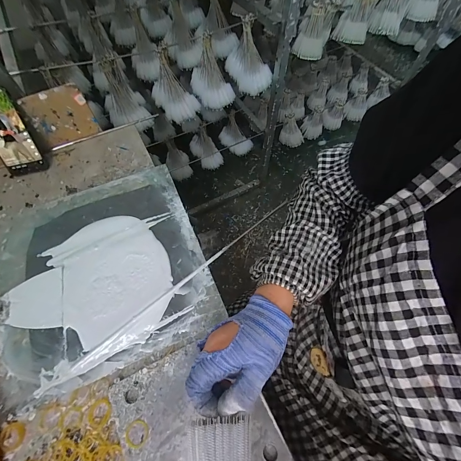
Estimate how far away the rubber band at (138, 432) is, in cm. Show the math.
Edge pixels: (137, 419), (137, 449)
True size ≈ 4.0 cm
Size in the image = 449 - 419 = 30 px
Focal length ≈ 260 px
Distance from the camera = focal length · true size / size in the image = 260 · 4.0 / 30 = 34.7 cm
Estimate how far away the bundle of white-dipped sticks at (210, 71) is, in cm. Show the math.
Edge pixels: (202, 36), (231, 104)
True size ≈ 24.6 cm
Size in the image = √((231 - 202)² + (104 - 36)²) = 74 px
Distance from the camera = focal length · true size / size in the image = 260 · 24.6 / 74 = 86.4 cm
